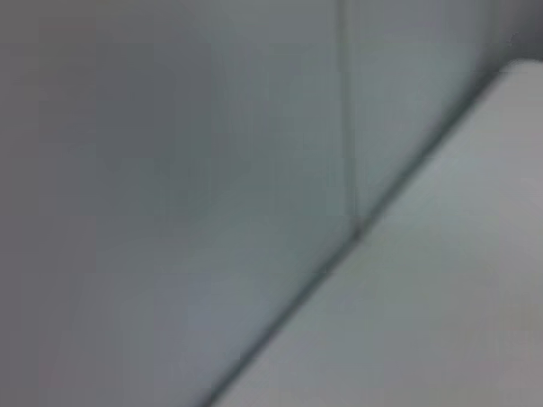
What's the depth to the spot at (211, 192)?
Roughly 37.9 centimetres.
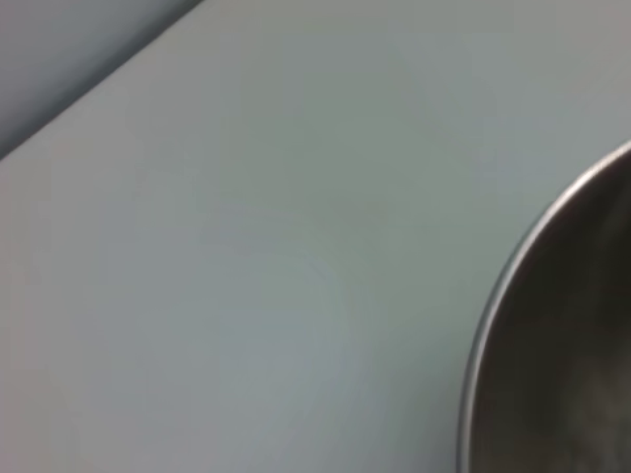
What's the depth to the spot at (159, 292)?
Roughly 29.5 centimetres.
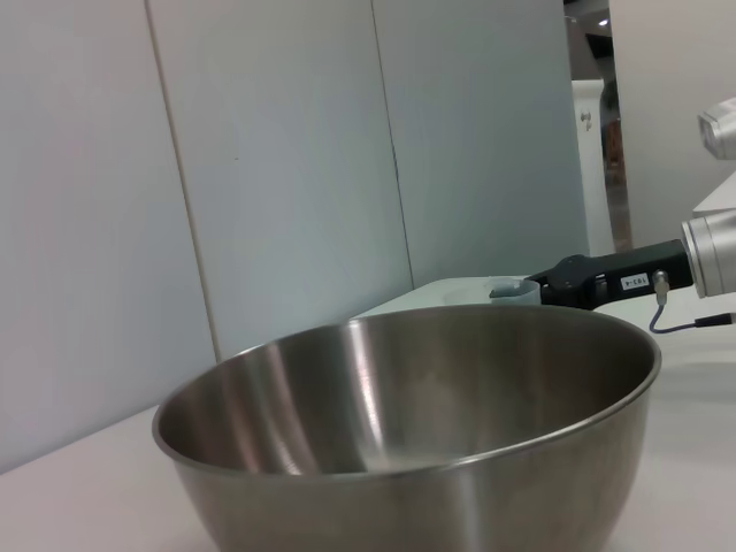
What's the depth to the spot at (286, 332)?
Roughly 78.8 centimetres.
